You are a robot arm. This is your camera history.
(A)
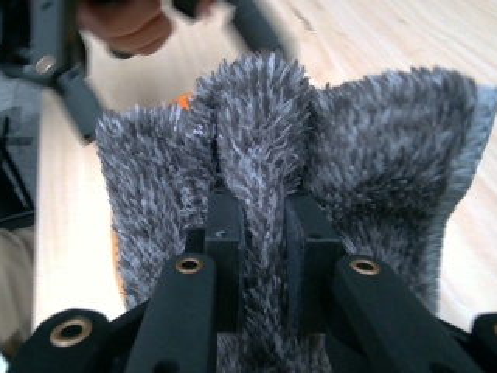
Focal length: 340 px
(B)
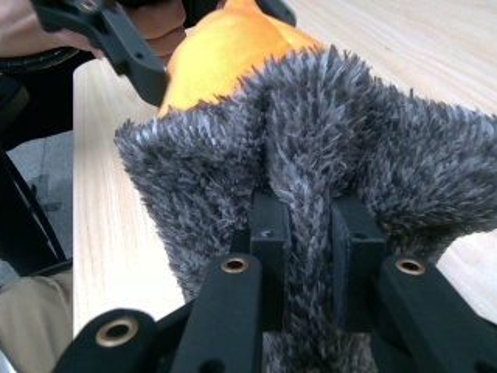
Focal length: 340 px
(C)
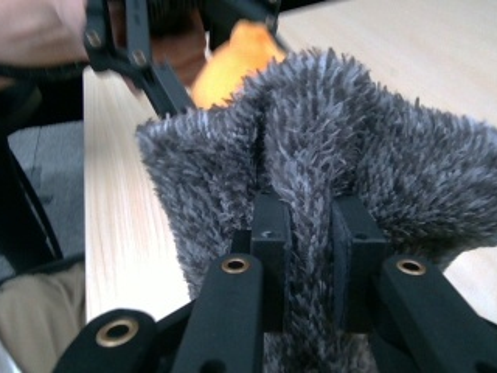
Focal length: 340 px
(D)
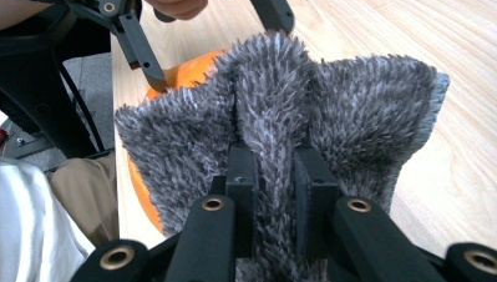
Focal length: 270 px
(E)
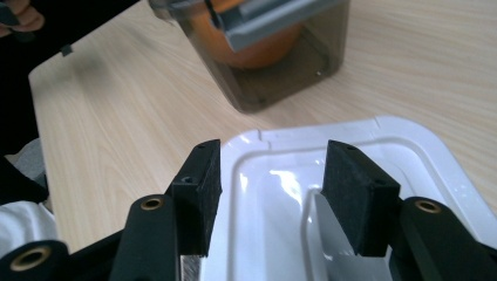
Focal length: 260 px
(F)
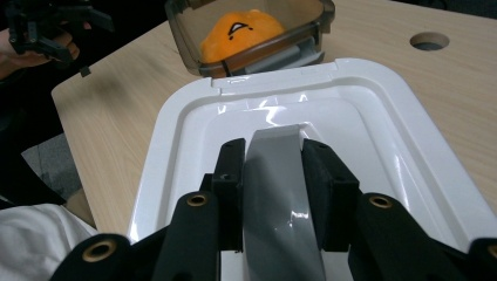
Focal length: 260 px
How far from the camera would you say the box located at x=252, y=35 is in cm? I'd estimate 29.8 cm.
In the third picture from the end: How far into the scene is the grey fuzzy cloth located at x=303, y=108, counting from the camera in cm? That's 8.6 cm.
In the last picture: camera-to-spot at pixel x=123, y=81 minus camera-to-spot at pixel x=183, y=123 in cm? Roughly 34.9 cm farther from the camera.
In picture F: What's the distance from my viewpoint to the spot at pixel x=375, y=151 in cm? Its depth is about 13.0 cm.
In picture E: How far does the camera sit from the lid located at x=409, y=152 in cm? It's 18.7 cm away.
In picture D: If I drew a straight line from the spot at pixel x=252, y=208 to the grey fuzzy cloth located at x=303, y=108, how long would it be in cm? Estimated: 3.5 cm.
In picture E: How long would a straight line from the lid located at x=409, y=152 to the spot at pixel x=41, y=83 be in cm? My estimate is 57.9 cm.
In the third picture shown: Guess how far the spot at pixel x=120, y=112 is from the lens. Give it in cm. 39.0 cm, roughly.
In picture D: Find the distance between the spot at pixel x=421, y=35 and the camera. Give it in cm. Depth: 28.4 cm.
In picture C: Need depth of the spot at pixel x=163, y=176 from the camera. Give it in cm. The camera is 9.0 cm from the spot at pixel x=163, y=176.
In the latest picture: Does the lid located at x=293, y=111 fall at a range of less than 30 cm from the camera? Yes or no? Yes
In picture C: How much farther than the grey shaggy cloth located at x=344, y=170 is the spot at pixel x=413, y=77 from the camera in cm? My estimate is 27.9 cm.
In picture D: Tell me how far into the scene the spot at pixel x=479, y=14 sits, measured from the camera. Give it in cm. About 29.0 cm.
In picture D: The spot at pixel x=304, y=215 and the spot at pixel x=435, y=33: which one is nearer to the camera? That's the spot at pixel x=304, y=215.
